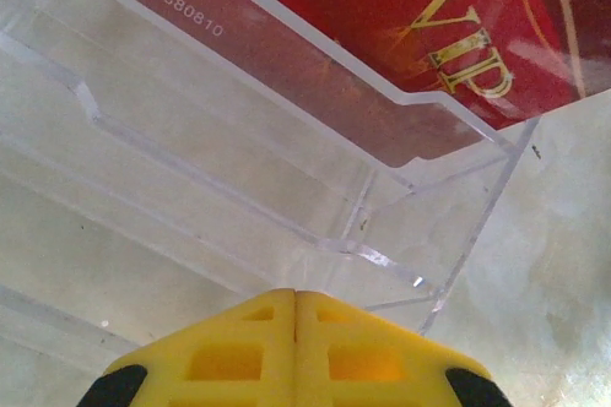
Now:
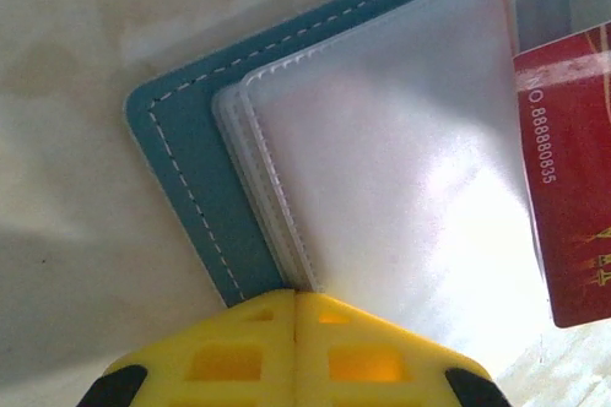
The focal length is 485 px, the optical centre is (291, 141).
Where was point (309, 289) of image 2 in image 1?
moved
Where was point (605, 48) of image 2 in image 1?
out of view
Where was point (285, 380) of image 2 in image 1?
on the gripper
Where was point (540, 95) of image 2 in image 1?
out of view
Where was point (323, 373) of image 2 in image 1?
on the gripper
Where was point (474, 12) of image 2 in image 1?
out of view
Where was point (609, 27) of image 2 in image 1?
out of view
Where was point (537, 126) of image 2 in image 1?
out of view
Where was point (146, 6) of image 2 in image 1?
out of view
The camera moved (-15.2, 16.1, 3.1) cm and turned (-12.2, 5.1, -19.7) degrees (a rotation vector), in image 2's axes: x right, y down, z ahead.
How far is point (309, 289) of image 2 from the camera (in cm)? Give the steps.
Same point in image 1: it moved, so can't triangulate
Depth by eye: about 9.0 cm
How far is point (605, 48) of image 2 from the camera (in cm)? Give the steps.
Same point in image 1: out of view, so can't triangulate
Depth by eye: about 9.3 cm
